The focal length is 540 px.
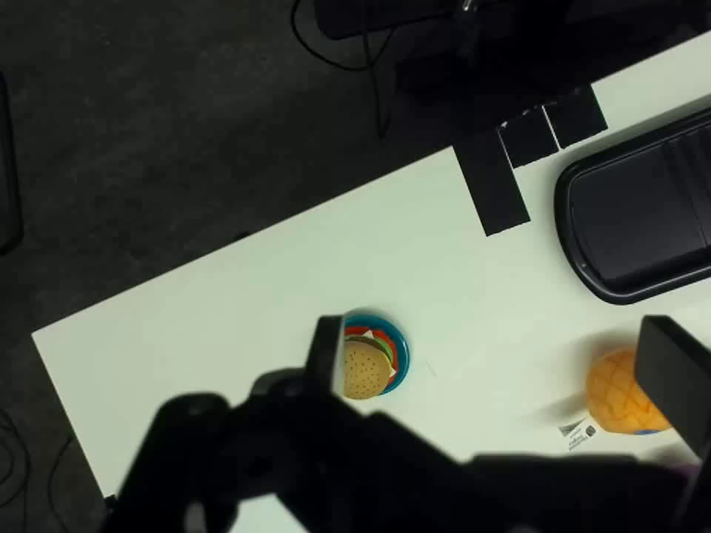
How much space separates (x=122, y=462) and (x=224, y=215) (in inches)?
36.53

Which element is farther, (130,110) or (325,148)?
(130,110)

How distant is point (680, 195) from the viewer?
532mm

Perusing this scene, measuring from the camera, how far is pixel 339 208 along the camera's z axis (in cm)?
63.5

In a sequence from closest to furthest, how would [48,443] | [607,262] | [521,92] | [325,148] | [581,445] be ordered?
[607,262] → [581,445] → [521,92] → [325,148] → [48,443]

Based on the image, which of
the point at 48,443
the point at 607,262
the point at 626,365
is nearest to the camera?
the point at 626,365

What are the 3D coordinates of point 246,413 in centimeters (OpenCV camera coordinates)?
(-2.3, 3.1, 11.6)

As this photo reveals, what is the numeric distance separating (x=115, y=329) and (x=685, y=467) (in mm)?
696

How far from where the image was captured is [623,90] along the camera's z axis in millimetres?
545

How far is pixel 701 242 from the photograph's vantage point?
0.533 m

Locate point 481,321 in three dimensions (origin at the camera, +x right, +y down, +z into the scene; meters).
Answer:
(0.143, 0.063, 0.609)

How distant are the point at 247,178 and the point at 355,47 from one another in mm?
464

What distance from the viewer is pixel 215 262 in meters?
0.684

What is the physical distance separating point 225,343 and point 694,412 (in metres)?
0.620

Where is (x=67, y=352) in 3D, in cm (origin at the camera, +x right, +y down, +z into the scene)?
(-39.2, 11.8, 75.7)

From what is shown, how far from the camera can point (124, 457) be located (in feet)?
2.477

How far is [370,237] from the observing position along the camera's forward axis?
63.0 centimetres

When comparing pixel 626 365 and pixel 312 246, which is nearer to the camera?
pixel 626 365

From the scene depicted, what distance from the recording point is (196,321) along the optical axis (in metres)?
0.700

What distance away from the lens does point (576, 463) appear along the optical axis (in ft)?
0.310

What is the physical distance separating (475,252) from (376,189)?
0.436 ft

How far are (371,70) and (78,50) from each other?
34.99 inches
